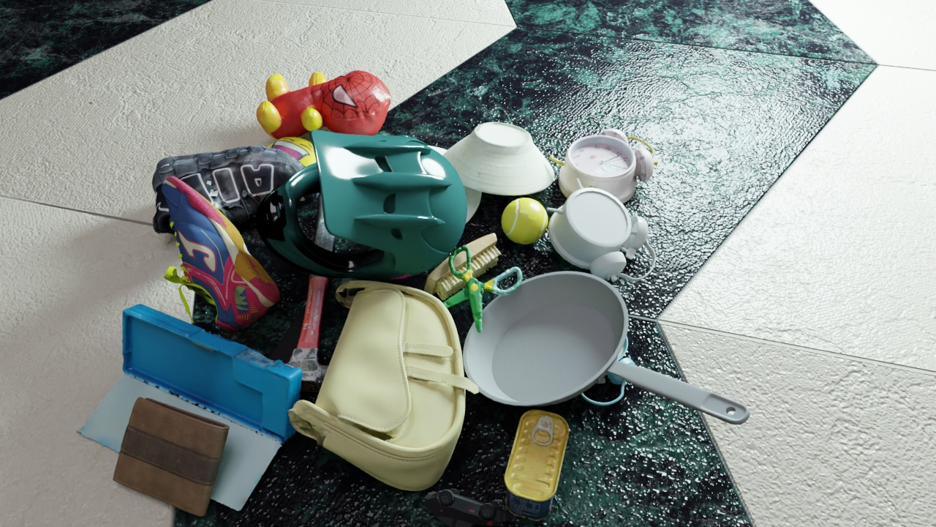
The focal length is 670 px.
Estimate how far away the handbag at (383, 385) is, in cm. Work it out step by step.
Endpoints: (429, 293), (359, 469)
Real span ≈ 21.4 cm
Apparent span = √((429 − 359)² + (469 − 293)²) = 189 px
Distance from the camera = focal length × real span / apparent span = 670 × 21.4 / 189 = 75.9 cm
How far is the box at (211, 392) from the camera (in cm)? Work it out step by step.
Endpoints: (123, 358), (294, 432)
Real span ≈ 21.9 cm
Apparent span = √((294 − 123)² + (432 − 358)²) = 186 px
Distance from the camera = focal length × real span / apparent span = 670 × 21.9 / 186 = 78.9 cm
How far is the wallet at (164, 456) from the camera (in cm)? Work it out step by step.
Endpoints: (122, 440), (218, 471)
Real span ≈ 11.0 cm
Apparent span = √((218 − 122)² + (471 − 440)²) = 101 px
Distance from the camera = focal length × real span / apparent span = 670 × 11.0 / 101 = 73.0 cm
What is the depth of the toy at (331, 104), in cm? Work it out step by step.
Endpoints: (257, 107), (390, 101)
Real span ≈ 22.1 cm
Apparent span = √((390 − 257)² + (107 − 101)²) = 133 px
Distance from the camera = focal length × real span / apparent span = 670 × 22.1 / 133 = 111.3 cm
